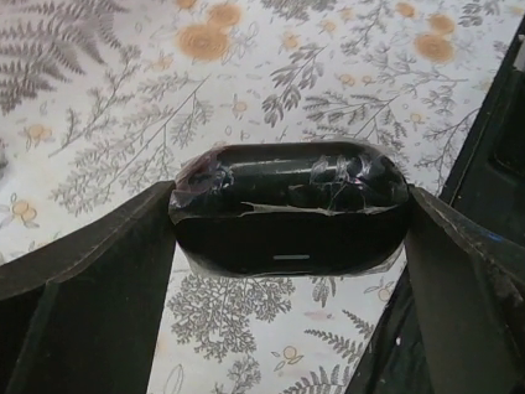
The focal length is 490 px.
How wide must the gripper open to fit around the black oval charging case at <318, 208>?
=> I'd put it at 1.4 inches.
Give me the depth of the black oval charging case at <318, 208>.
=> The depth is 4.9 inches.
How long is it, the black oval charging case at <318, 208>?
=> It measures roughly 2.5 inches.
